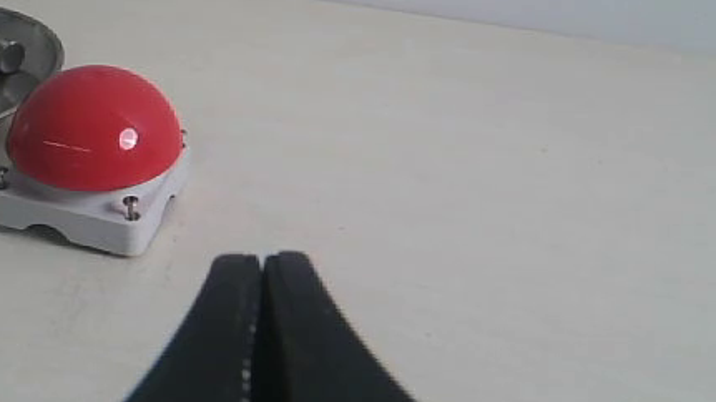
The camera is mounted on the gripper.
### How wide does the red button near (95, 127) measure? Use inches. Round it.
approx. 3 inches

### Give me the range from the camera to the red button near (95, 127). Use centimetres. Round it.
approx. 39 centimetres

